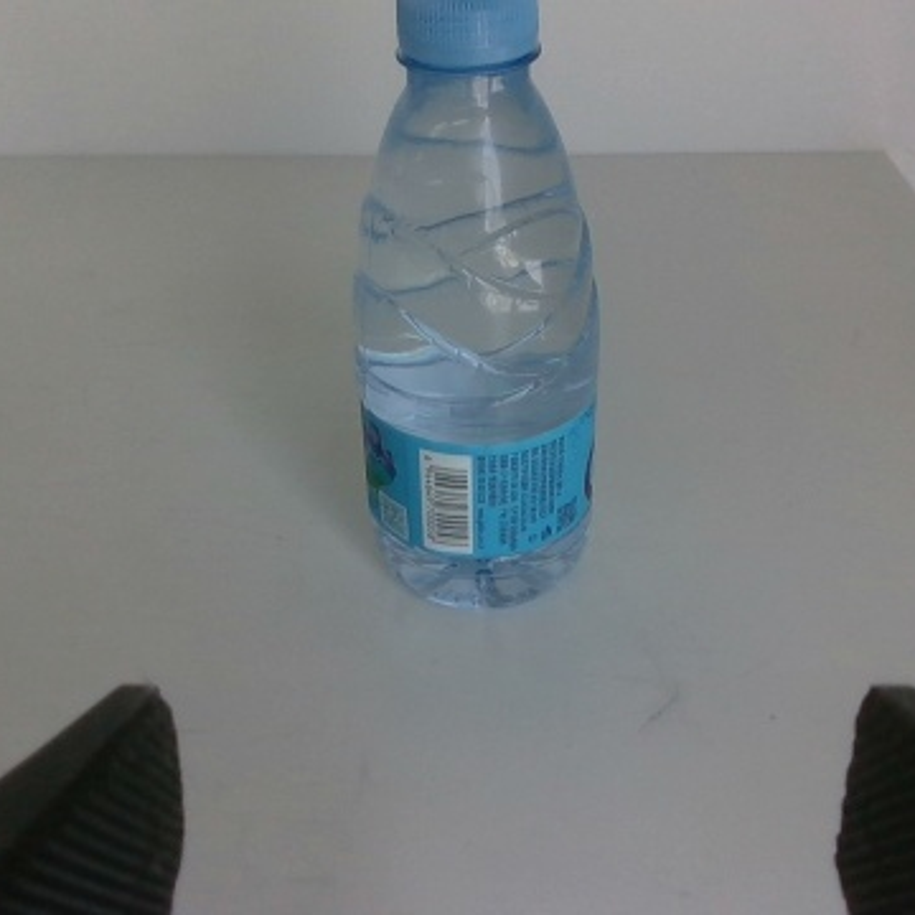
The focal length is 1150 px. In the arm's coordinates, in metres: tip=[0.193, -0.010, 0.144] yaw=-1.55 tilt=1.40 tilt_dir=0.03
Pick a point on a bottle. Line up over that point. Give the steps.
Bottle: at (474, 283)
Going straight down, the gripper lands: below the picture
Error right in the picture ≈ -0.002 m
Error up in the picture ≈ 0.165 m
Picture right, in the arm's axes = (cos(yaw), sin(yaw)) = (cos(-1.55), sin(-1.55)) = (0.021, -1.000)
Picture up, in the arm's axes = (-sin(yaw), cos(yaw)) = (1.000, 0.021)
Move = error right × picture right + error up × picture up = -0.002 × (0.021, -1.000) + 0.165 × (1.000, 0.021) = (0.165, 0.005) m
New position = tip + move = (0.193, -0.010) + (0.165, 0.005) = (0.358, -0.005) m
Distance to move = √(0.165² + 0.005²) = 0.165 m
Lined up before the move (within 0.02 m)? 0.165 ≥ 0.02, so no
